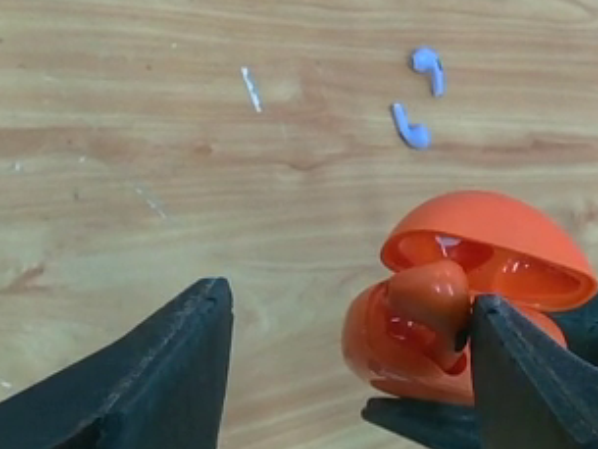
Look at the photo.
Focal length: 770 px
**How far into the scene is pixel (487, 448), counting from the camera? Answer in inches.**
5 in, roughly.

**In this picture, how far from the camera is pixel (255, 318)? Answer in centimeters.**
40 cm or so.

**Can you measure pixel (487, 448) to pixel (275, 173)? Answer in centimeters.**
It's about 31 cm.

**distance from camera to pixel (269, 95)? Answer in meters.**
I'd estimate 0.43 m.

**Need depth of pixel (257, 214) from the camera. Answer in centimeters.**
Maybe 41 cm.

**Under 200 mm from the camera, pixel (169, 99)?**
No

